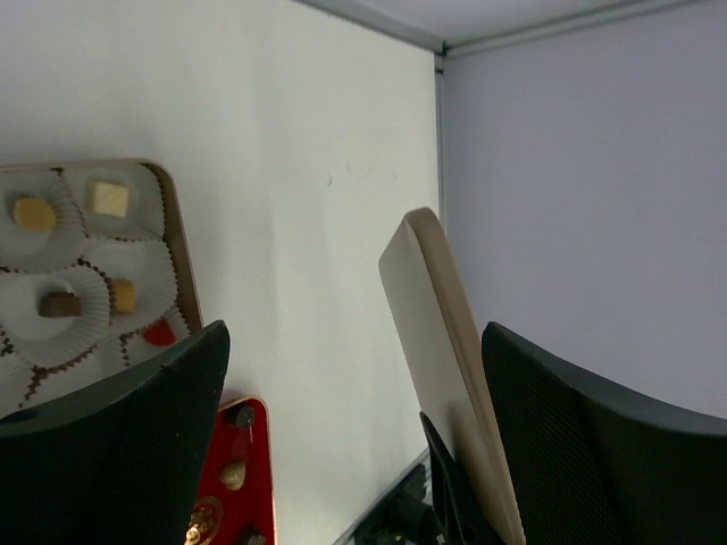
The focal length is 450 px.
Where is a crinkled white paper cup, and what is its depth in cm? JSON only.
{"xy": [49, 250], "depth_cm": 30.3}
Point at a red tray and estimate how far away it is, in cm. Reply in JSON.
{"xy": [225, 513], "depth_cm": 46.5}
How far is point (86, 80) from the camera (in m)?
0.34
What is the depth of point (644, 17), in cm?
65.3
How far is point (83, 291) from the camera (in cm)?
32.4
